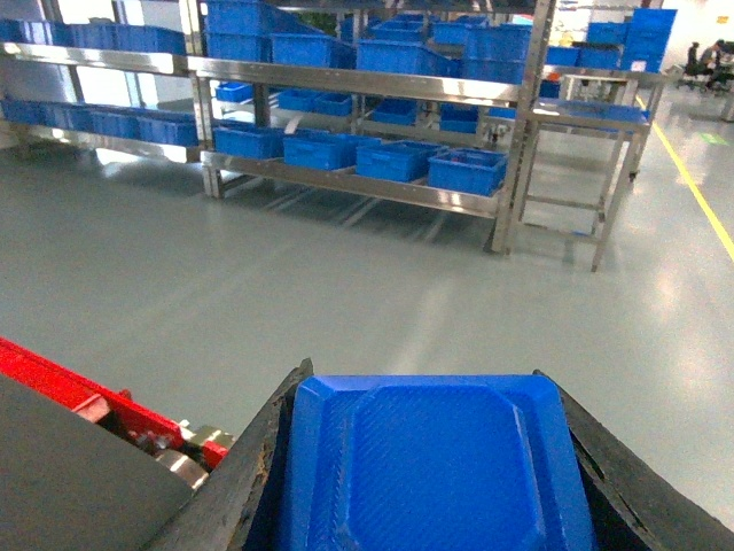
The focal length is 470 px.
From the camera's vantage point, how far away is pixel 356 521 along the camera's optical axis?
0.06m

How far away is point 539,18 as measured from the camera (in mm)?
2072

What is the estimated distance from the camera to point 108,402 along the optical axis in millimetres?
480

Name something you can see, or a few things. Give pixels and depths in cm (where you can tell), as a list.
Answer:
- red-framed conveyor (69, 460): 40.8 cm
- bottom shelf (367, 189)

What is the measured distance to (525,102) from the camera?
2.24 m

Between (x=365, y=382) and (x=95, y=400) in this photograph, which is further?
(x=95, y=400)

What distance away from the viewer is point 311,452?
75 mm

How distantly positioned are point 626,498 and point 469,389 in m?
0.03

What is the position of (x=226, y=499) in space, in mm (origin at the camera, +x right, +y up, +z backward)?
(-20, -29, -63)

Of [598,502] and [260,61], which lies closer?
[598,502]

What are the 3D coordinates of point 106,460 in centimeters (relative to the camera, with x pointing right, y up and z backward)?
(-24.0, -15.4, -41.0)

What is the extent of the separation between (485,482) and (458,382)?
0.59 inches

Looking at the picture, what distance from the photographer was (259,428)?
7.9 cm

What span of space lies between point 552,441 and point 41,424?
514 millimetres

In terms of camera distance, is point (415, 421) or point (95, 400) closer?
point (415, 421)

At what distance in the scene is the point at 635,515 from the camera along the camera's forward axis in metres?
0.06

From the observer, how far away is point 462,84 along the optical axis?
219.3 centimetres

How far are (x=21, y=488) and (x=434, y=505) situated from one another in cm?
46.0
